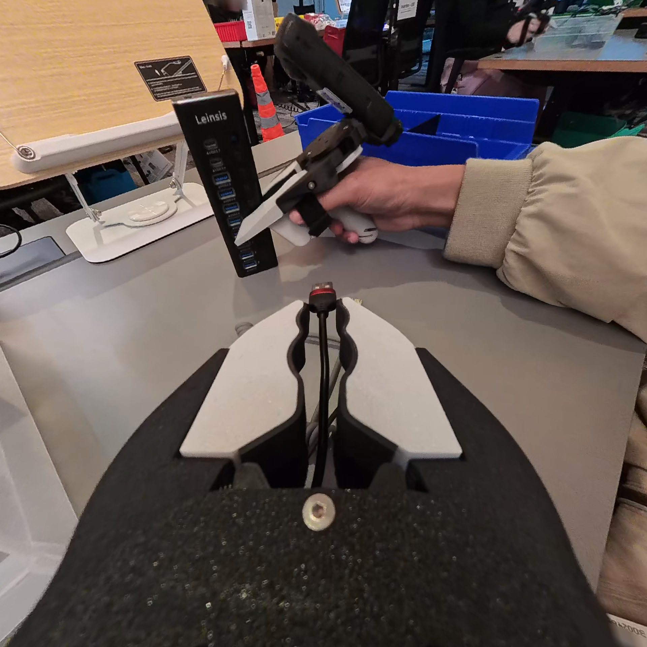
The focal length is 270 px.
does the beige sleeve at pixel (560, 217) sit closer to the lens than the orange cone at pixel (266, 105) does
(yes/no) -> Yes.
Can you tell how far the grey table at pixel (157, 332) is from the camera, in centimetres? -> 27.4 centimetres.
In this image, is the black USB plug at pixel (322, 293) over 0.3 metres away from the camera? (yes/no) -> No.
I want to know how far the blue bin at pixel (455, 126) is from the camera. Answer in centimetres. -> 45.2 centimetres.
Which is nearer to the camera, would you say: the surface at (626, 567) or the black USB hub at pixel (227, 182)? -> The surface at (626, 567).
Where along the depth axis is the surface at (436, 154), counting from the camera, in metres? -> 0.315 metres.
